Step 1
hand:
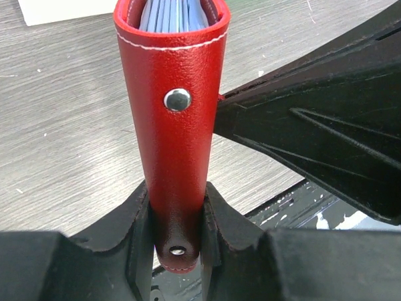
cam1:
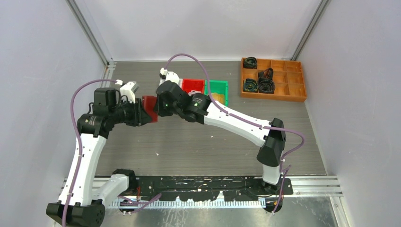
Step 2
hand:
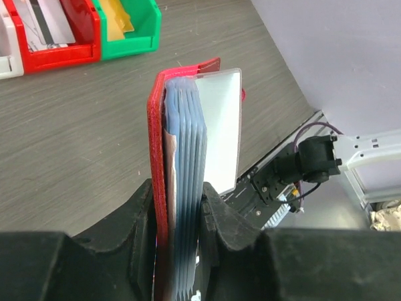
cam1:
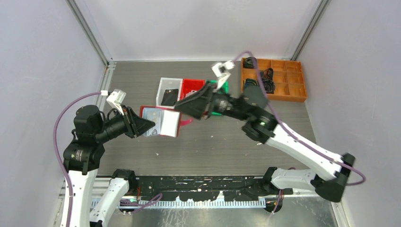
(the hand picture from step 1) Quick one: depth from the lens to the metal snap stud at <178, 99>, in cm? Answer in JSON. {"estimate_cm": 7}
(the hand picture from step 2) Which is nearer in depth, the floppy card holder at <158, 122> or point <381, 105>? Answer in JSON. {"estimate": "floppy card holder at <158, 122>"}
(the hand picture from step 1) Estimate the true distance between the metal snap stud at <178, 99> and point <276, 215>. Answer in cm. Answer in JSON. {"estimate_cm": 44}
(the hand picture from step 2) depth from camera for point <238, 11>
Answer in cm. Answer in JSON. {"estimate_cm": 79}
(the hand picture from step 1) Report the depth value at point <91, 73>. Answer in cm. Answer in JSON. {"estimate_cm": 34}
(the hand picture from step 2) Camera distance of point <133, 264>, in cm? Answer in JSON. {"estimate_cm": 8}
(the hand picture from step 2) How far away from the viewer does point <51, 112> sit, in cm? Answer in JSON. {"estimate_cm": 42}
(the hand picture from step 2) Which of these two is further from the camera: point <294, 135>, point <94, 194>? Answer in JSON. {"estimate": "point <294, 135>"}
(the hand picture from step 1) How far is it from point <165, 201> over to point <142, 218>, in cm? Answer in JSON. {"estimate_cm": 1}
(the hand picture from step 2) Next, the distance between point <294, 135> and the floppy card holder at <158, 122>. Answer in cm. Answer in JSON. {"estimate_cm": 73}
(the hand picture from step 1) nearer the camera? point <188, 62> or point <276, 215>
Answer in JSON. {"estimate": "point <188, 62>"}
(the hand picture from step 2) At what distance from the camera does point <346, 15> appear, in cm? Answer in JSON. {"estimate_cm": 73}
